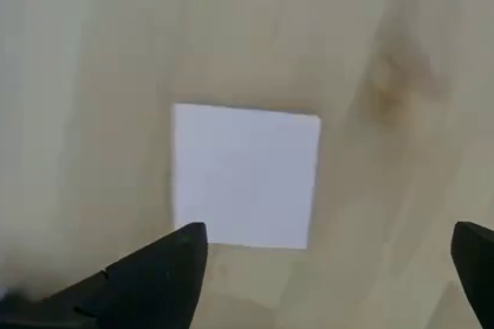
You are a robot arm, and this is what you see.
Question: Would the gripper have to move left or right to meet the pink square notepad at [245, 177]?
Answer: left

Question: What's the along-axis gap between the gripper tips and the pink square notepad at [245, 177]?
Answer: roughly 102 mm

